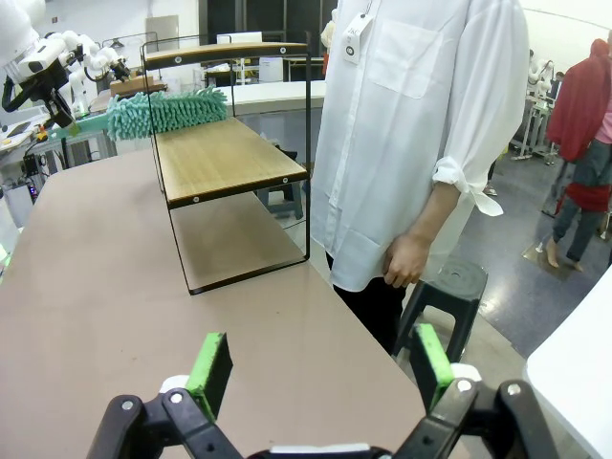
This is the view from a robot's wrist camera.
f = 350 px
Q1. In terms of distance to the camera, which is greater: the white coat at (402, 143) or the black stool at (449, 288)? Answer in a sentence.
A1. Looking at the white coat at (402, 143) and the black stool at (449, 288), the one further back is the black stool.

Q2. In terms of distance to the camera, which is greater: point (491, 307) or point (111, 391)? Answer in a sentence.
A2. Looking at point (491, 307) and point (111, 391), the one further back is point (491, 307).

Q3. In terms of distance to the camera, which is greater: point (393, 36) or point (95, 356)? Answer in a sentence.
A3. Looking at point (393, 36) and point (95, 356), the one further back is point (393, 36).

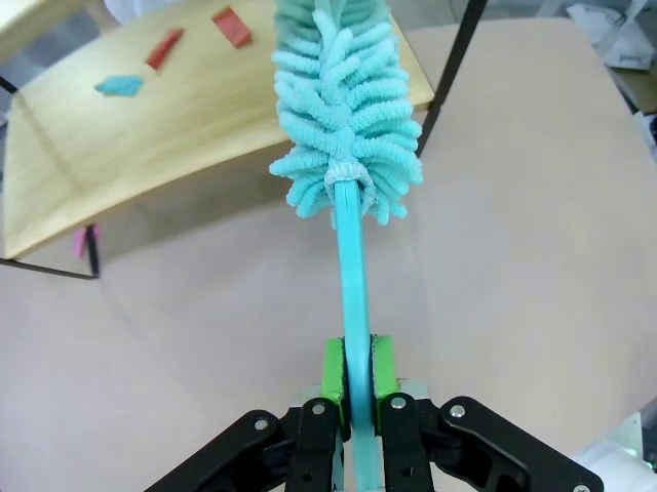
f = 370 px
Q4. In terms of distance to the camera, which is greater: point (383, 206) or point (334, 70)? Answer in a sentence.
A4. Looking at point (383, 206) and point (334, 70), the one further back is point (383, 206).

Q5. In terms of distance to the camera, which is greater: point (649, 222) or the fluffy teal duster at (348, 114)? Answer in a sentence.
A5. Looking at point (649, 222) and the fluffy teal duster at (348, 114), the one further back is point (649, 222).

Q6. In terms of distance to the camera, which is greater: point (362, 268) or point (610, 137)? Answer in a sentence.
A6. Looking at point (362, 268) and point (610, 137), the one further back is point (610, 137).

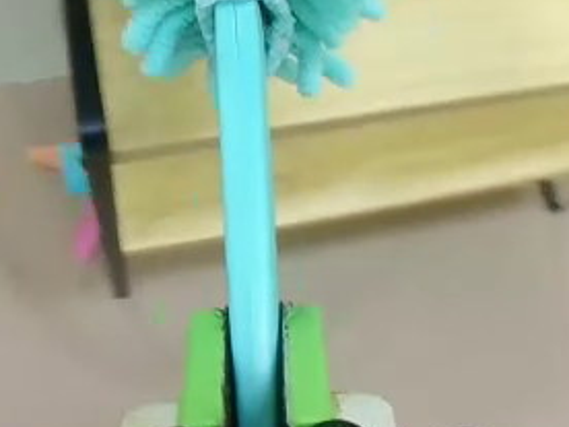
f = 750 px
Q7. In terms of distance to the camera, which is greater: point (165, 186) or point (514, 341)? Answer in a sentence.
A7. Looking at point (165, 186) and point (514, 341), the one further back is point (514, 341).

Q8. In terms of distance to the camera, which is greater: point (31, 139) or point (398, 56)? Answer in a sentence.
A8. Looking at point (31, 139) and point (398, 56), the one further back is point (31, 139).

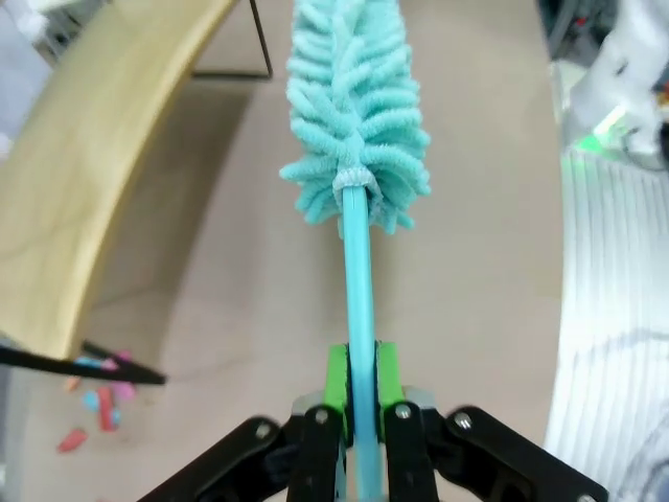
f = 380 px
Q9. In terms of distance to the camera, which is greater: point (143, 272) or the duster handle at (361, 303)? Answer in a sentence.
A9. Looking at point (143, 272) and the duster handle at (361, 303), the one further back is point (143, 272).

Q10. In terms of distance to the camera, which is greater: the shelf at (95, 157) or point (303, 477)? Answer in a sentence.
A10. Looking at the shelf at (95, 157) and point (303, 477), the one further back is the shelf at (95, 157).

